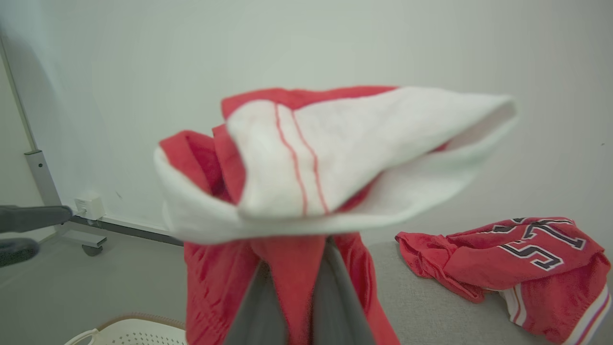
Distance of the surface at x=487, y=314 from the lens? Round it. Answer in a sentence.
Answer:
Along the camera's viewing axis, the surface at x=487, y=314 is 29 centimeters out.
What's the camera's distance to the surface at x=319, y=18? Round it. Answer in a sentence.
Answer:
Seen from the camera, the surface at x=319, y=18 lies at a depth of 53 centimeters.
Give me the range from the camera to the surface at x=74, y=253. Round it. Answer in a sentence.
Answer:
Measured from the camera, the surface at x=74, y=253 is 84 centimeters away.
